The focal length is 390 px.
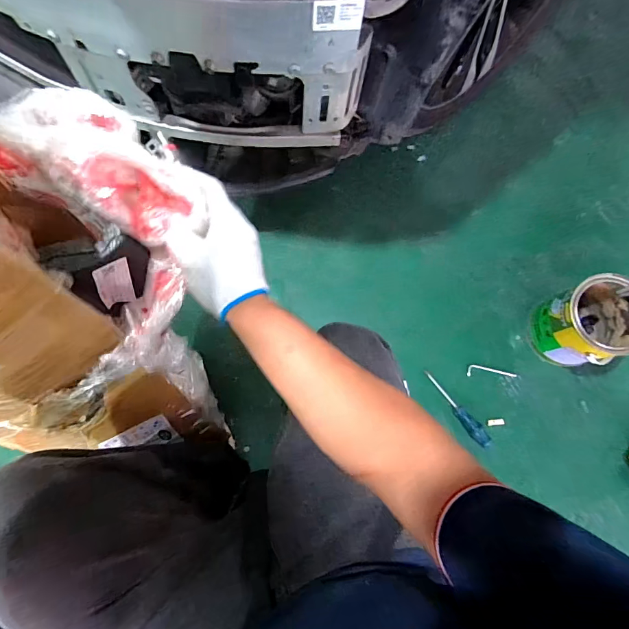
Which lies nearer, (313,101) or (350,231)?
(313,101)

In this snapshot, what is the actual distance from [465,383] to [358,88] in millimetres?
642

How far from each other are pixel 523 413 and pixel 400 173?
2.119ft

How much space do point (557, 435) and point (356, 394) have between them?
2.243 feet

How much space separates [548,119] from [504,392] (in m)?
0.779

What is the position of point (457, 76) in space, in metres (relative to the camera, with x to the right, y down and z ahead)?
(0.314, -0.525, 0.929)

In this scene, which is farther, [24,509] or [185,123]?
[185,123]

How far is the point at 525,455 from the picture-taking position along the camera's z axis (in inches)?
32.48

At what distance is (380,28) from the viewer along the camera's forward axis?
0.615 metres

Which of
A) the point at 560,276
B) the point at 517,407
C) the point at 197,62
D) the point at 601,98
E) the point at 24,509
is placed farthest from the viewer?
the point at 601,98

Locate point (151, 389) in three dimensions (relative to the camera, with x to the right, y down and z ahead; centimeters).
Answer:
(-23.4, 10.9, 53.3)

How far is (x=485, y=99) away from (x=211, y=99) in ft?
2.495

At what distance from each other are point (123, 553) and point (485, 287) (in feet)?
3.028

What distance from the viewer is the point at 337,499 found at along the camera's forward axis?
1.513ft

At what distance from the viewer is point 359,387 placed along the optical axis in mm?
376

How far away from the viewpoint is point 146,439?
56.5 cm

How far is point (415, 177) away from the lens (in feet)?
3.396

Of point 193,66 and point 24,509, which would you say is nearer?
point 24,509

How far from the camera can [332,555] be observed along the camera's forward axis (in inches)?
16.66

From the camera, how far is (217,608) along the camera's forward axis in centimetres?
36.8

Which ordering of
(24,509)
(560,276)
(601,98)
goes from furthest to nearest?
(601,98)
(560,276)
(24,509)

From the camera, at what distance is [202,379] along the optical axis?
61.3 centimetres

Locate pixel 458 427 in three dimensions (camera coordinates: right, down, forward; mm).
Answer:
(314, 251, 850)
